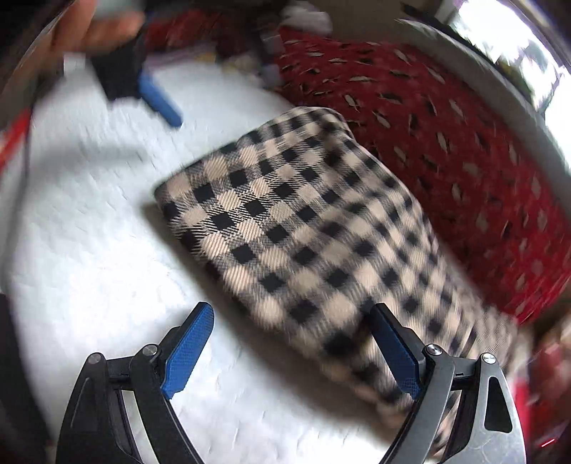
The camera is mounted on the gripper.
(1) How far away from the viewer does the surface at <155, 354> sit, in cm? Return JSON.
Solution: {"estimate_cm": 6.4}
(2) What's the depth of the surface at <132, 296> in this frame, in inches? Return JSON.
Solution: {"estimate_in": 4.1}
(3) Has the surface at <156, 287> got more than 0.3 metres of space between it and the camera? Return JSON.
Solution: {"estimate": false}
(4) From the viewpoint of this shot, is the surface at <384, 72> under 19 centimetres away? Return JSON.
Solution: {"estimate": false}
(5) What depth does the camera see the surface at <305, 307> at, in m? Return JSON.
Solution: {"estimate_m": 0.112}
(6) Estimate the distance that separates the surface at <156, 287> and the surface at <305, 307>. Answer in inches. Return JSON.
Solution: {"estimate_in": 3.5}
